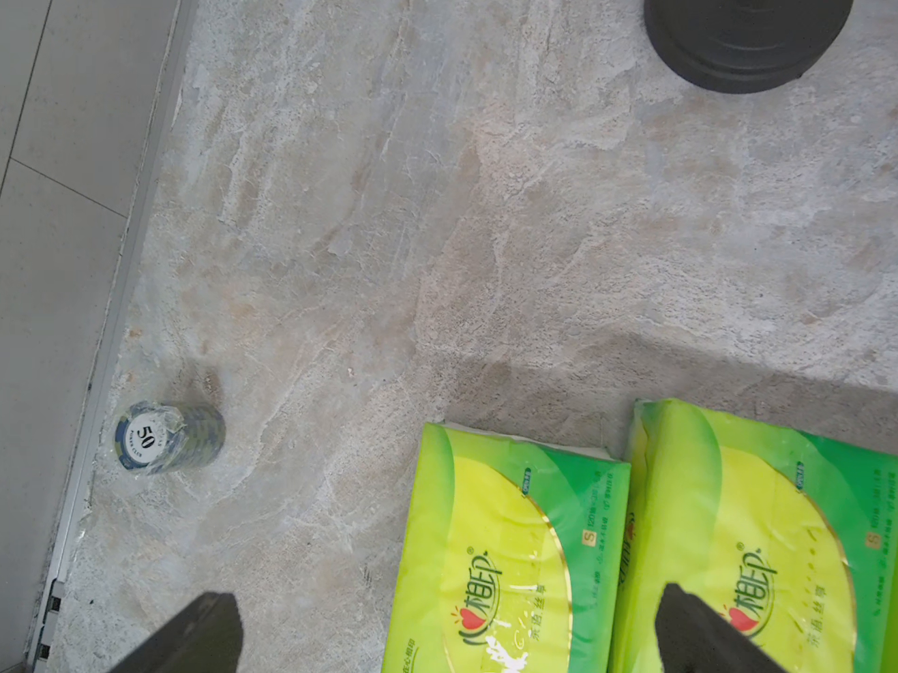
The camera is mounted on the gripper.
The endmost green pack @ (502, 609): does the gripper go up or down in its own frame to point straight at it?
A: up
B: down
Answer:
B
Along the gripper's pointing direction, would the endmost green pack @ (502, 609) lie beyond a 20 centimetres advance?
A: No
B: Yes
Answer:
A
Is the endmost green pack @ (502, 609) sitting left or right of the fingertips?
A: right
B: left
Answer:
A
